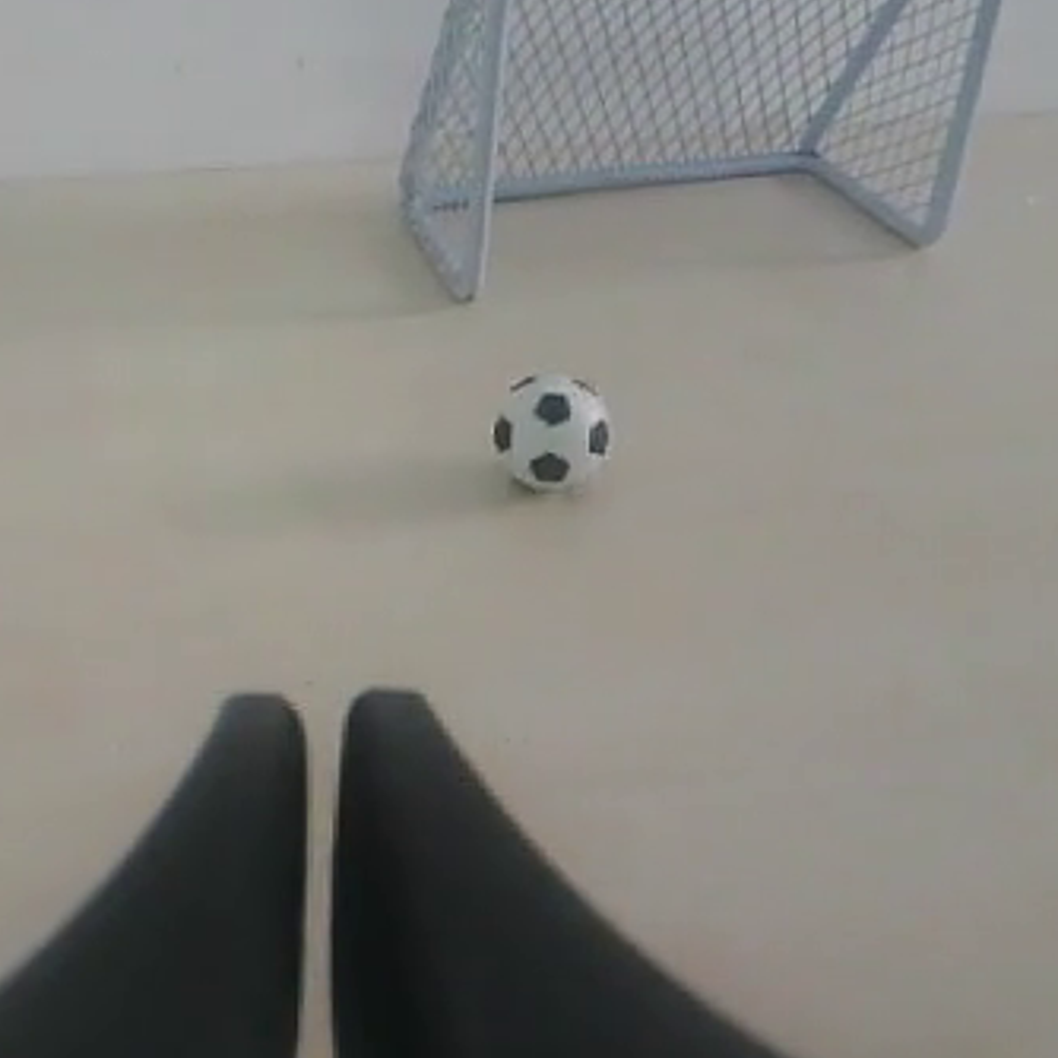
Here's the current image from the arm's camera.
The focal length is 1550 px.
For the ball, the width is 0.037 m.
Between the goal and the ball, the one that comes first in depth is the ball.
